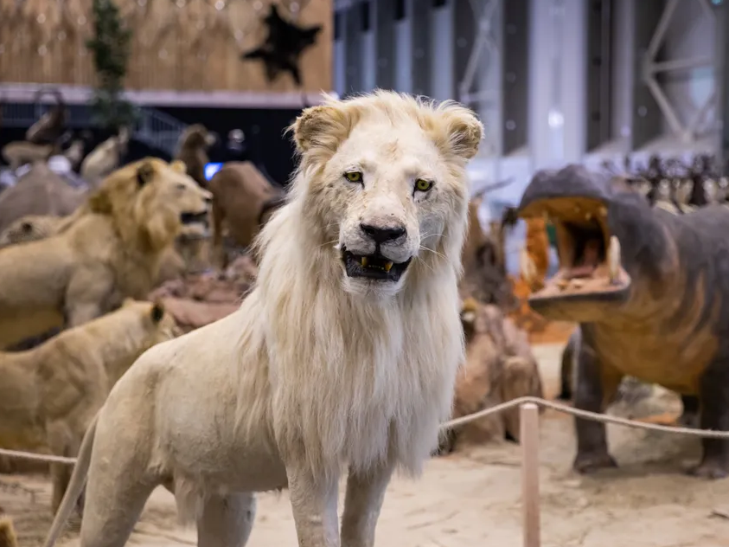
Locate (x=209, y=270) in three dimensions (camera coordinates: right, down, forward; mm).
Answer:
(-1251, -24, 8191)

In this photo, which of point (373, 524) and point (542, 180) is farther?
point (542, 180)

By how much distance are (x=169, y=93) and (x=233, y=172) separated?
2975 millimetres

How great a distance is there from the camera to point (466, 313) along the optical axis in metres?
6.24

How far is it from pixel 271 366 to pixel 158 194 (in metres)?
3.46

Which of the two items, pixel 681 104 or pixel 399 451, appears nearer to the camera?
pixel 399 451

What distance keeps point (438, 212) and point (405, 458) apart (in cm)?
63

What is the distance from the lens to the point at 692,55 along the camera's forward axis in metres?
14.3

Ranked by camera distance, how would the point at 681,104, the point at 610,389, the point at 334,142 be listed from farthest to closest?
the point at 681,104 > the point at 610,389 > the point at 334,142

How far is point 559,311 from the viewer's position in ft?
14.7

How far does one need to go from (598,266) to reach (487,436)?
5.82 feet

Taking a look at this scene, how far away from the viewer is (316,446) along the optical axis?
8.08ft

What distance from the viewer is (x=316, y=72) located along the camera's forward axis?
37.0 feet

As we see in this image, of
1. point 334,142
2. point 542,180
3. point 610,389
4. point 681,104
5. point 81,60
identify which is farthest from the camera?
point 681,104

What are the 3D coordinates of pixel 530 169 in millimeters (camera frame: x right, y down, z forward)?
(2664, -1671, 16158)

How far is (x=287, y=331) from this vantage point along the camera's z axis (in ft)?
8.25

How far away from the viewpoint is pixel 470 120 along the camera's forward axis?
2567 millimetres

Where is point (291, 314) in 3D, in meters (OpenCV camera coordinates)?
(-0.18, 0.10, 2.52)

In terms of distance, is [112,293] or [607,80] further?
[607,80]

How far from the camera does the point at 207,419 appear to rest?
2672 mm

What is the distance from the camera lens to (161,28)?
1081cm

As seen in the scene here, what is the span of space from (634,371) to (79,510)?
2718mm

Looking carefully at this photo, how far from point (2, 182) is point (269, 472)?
736cm
